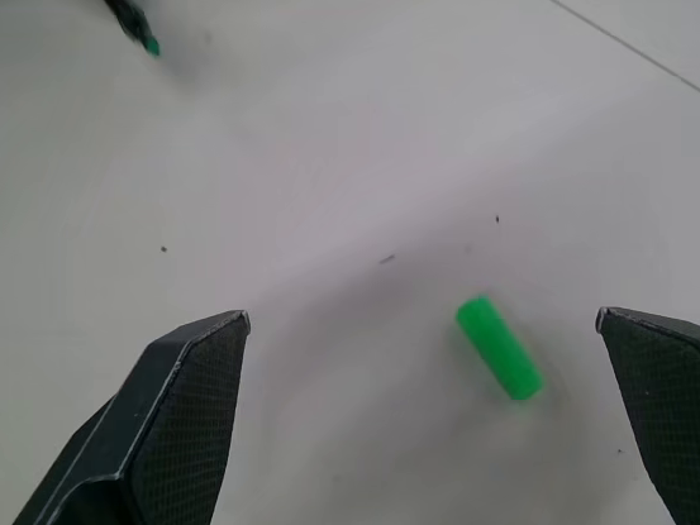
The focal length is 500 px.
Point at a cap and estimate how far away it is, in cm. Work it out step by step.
Position in the image: (500, 348)
Opposite edges: (467, 302), (532, 395)
Size in pixels = √((532 - 467)² + (395 - 302)²) = 113 px
Real size ≈ 3.5 cm
Distance from the camera = focal length × real size / size in pixels = 500 × 3.5 / 113 = 15.5 cm
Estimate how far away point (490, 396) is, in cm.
14.8
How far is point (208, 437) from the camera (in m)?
0.077
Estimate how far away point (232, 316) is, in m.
0.098
